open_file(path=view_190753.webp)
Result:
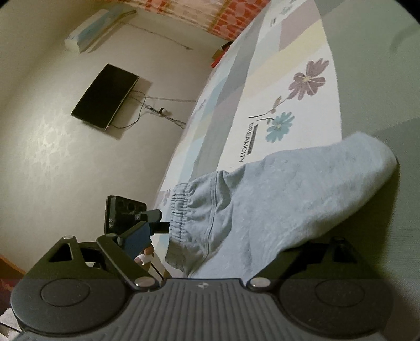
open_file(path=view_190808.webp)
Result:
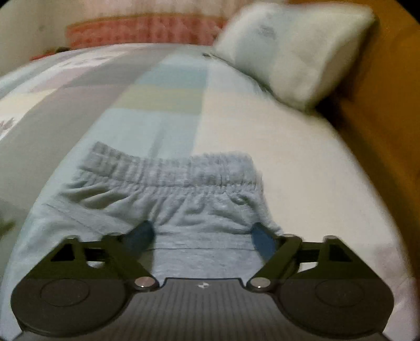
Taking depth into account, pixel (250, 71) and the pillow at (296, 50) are 0.2 meters apart.
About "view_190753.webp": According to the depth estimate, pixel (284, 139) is 0.3 meters from the camera.
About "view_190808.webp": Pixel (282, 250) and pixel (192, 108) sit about 0.3 meters from each other.
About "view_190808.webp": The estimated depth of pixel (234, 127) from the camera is 0.3 meters.
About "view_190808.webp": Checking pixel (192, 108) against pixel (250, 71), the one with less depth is pixel (192, 108).
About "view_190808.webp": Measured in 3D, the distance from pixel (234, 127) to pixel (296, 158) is 0.1 meters.
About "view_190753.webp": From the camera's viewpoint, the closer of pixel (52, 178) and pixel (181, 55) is pixel (52, 178).
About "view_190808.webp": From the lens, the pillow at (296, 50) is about 0.3 meters away.
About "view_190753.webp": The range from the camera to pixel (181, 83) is 2.1 meters.
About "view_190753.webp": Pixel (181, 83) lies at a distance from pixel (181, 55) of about 0.5 meters.
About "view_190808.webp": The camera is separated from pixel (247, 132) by 0.3 meters.
